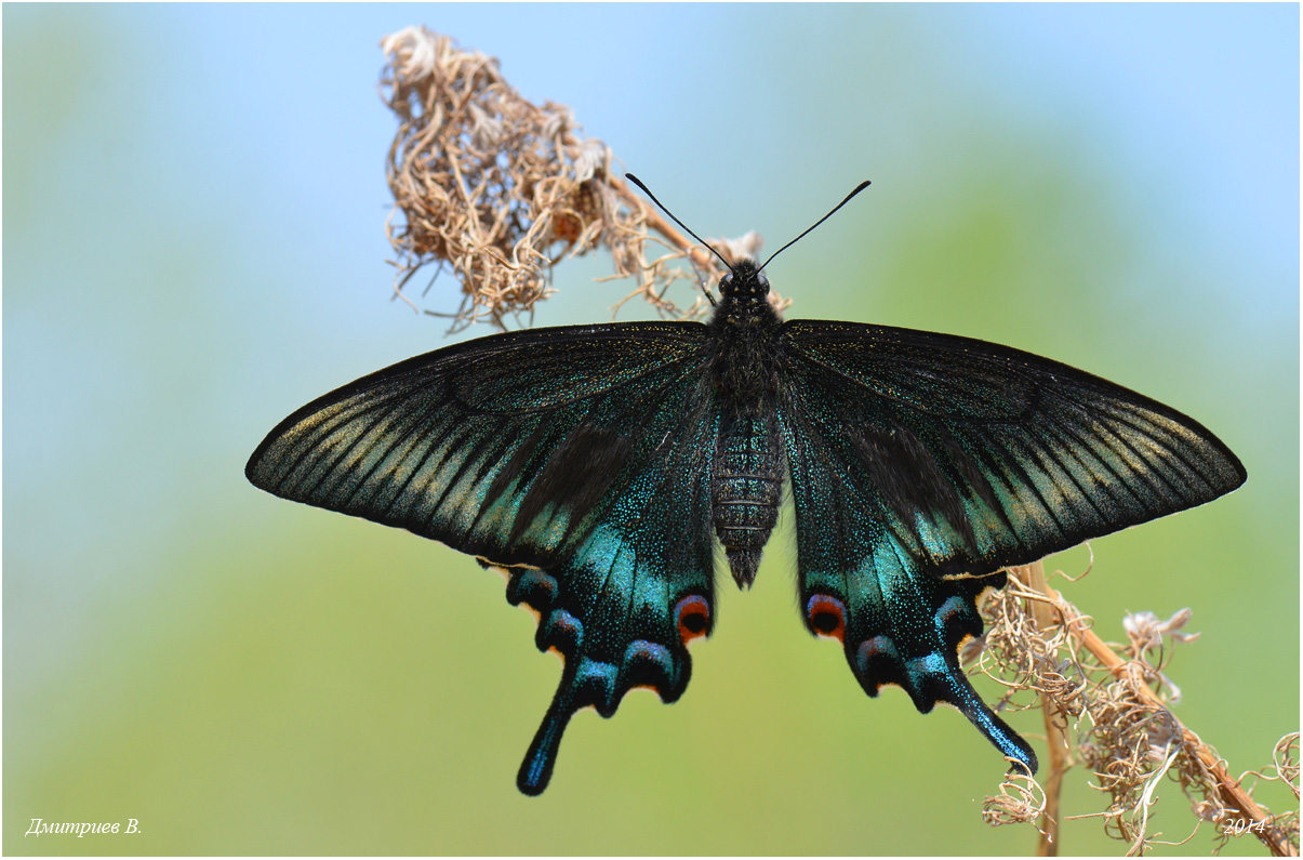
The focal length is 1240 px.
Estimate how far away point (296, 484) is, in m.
0.09
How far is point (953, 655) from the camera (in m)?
0.09
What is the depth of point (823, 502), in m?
0.10
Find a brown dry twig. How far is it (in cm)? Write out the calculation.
Location: (514, 188)
Endpoints: (381, 87), (783, 305)
Size in pixels = √((783 - 381)² + (305 - 87)²) = 457 px
Real size ≈ 4.3 cm
Distance from the camera = focal length · real size / size in pixels = 1240 · 4.3 / 457 = 11.7 cm
